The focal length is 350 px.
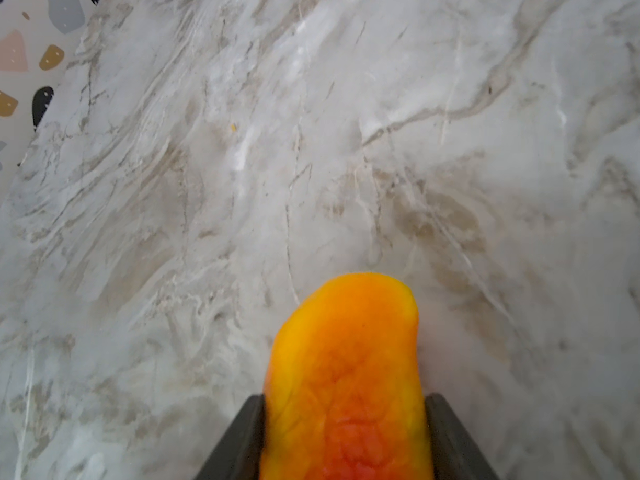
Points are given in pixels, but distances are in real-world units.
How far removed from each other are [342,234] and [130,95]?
0.665ft

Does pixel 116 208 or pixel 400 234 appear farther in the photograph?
pixel 116 208

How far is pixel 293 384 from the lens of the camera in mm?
90

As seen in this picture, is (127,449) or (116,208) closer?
(127,449)

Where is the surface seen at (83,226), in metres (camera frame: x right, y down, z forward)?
(-0.153, -0.009, 0.242)

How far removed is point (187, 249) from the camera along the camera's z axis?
0.599ft

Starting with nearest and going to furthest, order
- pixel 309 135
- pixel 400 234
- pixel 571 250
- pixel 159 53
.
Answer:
pixel 571 250 < pixel 400 234 < pixel 309 135 < pixel 159 53

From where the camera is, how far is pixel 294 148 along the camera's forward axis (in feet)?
0.52

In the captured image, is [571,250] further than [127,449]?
No

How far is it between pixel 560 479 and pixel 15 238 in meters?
0.36

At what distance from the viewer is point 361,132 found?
0.14 metres

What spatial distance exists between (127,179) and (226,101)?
8.4cm

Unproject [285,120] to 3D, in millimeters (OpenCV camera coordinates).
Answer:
(-16, -54, 166)

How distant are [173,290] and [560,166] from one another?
171 mm

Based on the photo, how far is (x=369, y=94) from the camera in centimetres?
14.3

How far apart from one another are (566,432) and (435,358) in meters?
0.04

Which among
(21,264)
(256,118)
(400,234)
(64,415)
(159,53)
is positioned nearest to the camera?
(400,234)

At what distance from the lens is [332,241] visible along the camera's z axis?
139 millimetres

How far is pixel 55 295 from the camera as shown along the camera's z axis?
0.24m

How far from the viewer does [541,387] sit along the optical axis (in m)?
0.09

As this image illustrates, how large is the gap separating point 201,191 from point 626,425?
0.18 metres

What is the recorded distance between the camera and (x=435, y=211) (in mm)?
119

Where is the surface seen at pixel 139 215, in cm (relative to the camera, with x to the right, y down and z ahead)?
(-10.3, -1.4, 21.1)
